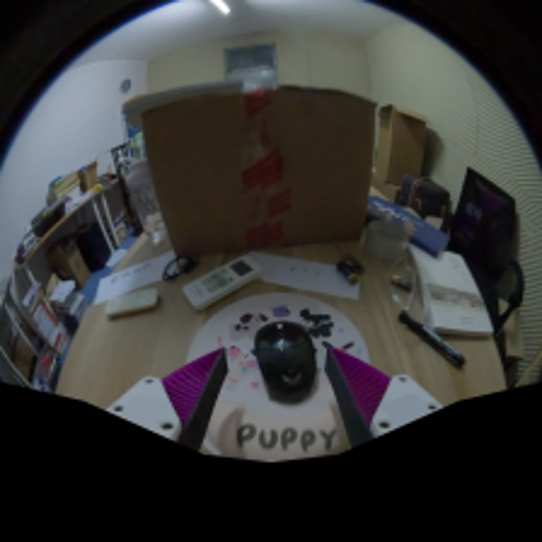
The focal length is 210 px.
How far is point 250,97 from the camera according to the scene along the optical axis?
245 mm

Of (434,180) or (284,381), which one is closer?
(284,381)

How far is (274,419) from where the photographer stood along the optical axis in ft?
0.57

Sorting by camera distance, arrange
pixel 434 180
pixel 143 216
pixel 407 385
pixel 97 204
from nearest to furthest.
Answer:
pixel 407 385, pixel 143 216, pixel 434 180, pixel 97 204

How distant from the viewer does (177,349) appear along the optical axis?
260 mm

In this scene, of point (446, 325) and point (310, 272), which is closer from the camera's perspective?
point (446, 325)

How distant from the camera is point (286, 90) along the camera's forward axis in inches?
9.51

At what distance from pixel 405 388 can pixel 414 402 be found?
0.049 feet

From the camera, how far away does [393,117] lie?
4.063 feet

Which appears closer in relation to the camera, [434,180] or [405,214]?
[405,214]

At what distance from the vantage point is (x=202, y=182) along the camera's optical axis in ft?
1.08

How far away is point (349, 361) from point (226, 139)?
0.34 m

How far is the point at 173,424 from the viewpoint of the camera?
0.200 feet

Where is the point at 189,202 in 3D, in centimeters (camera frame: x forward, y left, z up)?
(34.9, 14.7, 12.3)

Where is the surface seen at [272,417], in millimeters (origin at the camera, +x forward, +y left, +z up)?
(178, -1, -150)

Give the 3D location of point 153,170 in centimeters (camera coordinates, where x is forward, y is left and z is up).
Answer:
(29.9, 20.7, 17.5)

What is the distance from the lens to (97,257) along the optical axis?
154.1cm

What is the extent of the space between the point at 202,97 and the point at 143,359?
40.6 centimetres

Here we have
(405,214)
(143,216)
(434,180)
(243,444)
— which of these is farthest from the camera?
(434,180)

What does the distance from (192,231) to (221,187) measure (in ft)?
0.35

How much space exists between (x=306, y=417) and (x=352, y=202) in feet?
1.24

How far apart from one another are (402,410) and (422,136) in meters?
2.21

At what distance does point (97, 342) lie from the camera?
25.5cm
